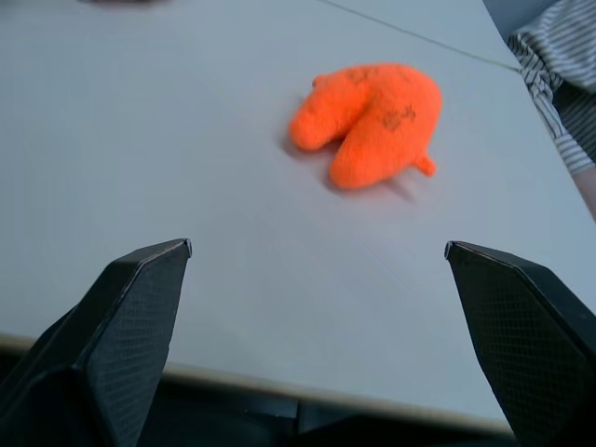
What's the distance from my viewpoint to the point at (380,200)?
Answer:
approx. 26.3 cm
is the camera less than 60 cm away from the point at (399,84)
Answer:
yes
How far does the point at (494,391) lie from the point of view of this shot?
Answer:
approx. 7.9 cm
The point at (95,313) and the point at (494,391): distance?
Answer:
approx. 8.2 cm
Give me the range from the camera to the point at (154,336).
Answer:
approx. 7.7 cm
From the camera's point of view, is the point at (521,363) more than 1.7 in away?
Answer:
yes
